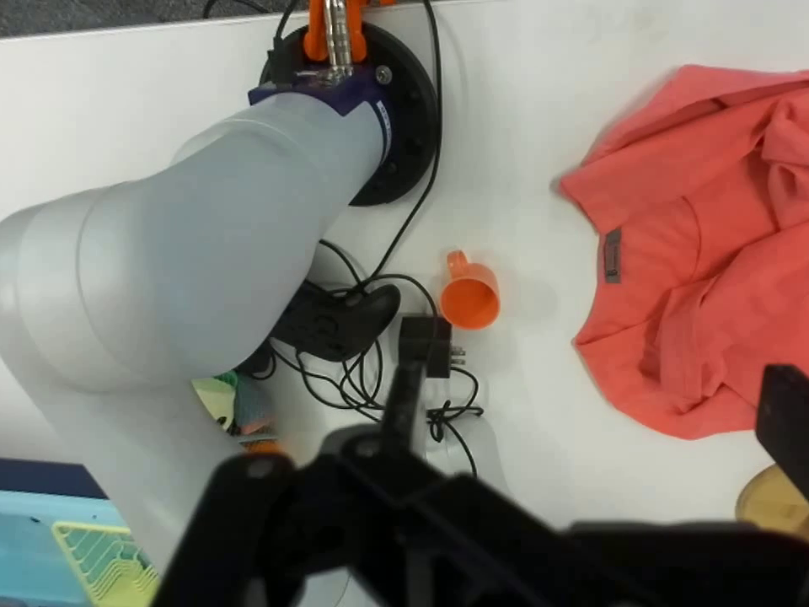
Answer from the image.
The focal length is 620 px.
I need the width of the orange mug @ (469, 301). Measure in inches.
Approximately 2.1 in.
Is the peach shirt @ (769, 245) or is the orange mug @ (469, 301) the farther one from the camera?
The orange mug, by depth.
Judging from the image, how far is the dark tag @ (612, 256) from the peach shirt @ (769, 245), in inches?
Somewhere around 5.2 in.
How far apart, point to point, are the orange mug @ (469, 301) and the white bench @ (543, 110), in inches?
Looks like 7.5 in.
